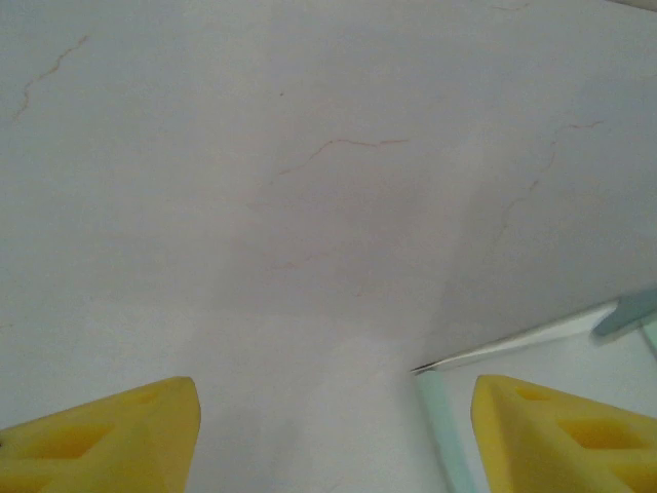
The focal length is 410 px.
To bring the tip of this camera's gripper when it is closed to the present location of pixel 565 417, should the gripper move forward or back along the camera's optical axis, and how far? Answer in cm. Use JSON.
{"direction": "back", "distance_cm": 2.4}

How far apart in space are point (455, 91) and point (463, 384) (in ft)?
0.882

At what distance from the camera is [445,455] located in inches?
9.65

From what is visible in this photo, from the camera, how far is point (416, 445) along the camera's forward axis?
0.800 feet

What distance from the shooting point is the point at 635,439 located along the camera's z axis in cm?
6.4

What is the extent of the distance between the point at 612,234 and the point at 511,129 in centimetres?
12.9

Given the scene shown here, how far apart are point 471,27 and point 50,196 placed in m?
0.431

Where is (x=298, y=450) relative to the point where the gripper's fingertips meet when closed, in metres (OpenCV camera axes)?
(-0.019, 0.082, 0.136)

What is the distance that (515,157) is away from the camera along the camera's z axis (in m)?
0.365

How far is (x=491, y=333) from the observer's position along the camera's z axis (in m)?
0.286

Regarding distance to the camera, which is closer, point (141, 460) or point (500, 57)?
point (141, 460)

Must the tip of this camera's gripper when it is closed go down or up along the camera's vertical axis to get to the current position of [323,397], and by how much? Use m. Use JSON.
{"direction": "down", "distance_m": 0.057}

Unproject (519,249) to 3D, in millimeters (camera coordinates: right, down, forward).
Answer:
(153, 3, 323)

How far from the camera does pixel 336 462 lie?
0.759 feet

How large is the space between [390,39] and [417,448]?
1.184ft

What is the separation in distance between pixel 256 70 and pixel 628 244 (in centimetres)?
35.7

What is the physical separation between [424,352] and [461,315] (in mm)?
41

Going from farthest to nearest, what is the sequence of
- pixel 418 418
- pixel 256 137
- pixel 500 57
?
pixel 500 57 → pixel 256 137 → pixel 418 418

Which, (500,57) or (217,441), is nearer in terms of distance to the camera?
(217,441)

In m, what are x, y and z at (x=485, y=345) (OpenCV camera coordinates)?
(0.109, 0.070, 0.281)

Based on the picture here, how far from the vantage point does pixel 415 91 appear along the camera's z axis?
0.373 m

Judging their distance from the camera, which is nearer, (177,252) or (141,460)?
(141,460)

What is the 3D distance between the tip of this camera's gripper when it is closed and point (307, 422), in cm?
16.0

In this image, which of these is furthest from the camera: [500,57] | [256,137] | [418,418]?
[500,57]

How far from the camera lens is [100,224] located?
10.19 inches

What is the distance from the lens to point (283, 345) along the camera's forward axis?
9.91 inches

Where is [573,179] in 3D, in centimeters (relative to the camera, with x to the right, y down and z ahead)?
(22.6, -6.2, 37.0)
